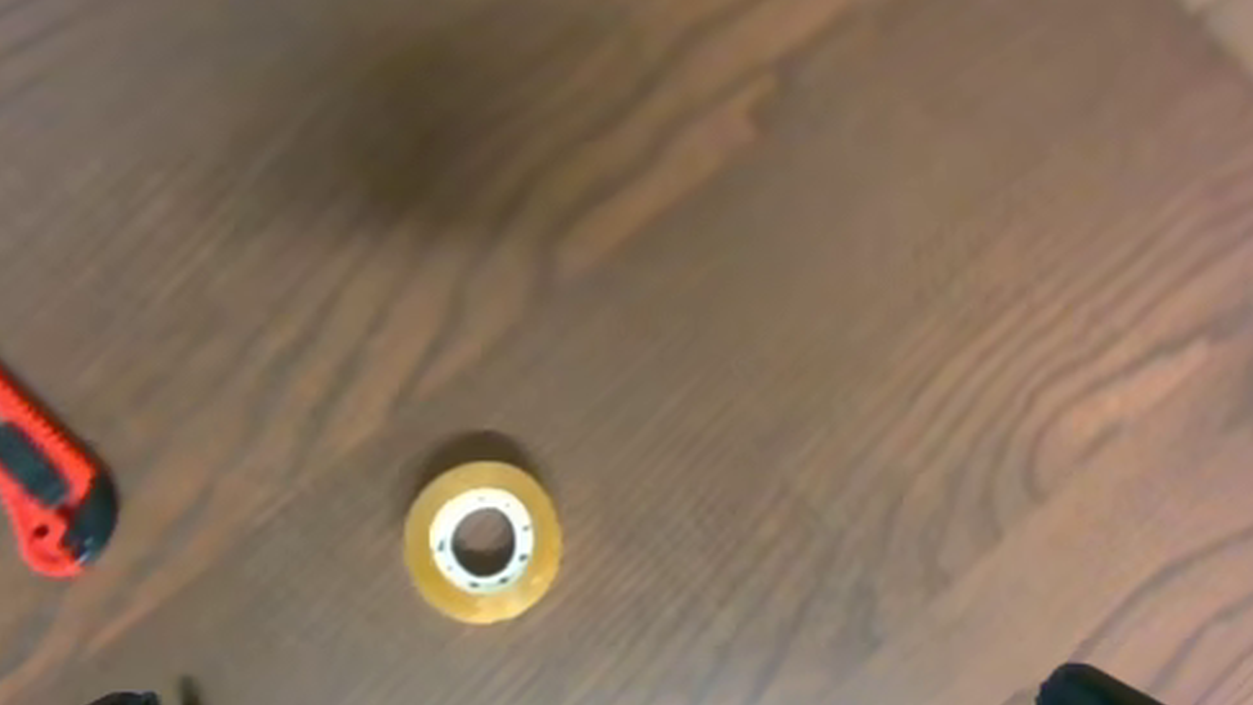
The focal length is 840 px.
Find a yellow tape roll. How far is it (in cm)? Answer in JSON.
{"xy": [484, 487], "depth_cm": 29.3}
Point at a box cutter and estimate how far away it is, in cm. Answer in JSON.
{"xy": [50, 482], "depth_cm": 29.5}
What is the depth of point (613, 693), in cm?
30.5
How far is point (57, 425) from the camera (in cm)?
30.8
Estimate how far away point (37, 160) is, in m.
0.320
